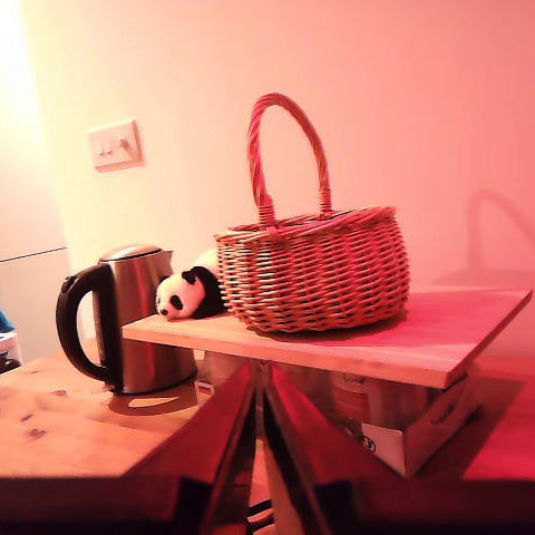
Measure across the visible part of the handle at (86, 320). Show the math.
Physical size ~ 17.0 cm
Edge pixels: (82, 271), (92, 377)
Size in pixels = sqrt((92 - 82)**2 + (377 - 271)**2) = 106 px
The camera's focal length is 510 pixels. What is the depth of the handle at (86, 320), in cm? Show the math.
Depth = focal length * physical size / size in pixels = 510 * 17.0 / 106 = 81.8 cm
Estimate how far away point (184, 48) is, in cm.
96.8
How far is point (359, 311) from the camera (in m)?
0.531
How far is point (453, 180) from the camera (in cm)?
77.7
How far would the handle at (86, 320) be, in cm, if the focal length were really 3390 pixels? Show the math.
Depth = focal length * physical size / size in pixels = 3390 * 17.0 / 106 = 543.7 cm
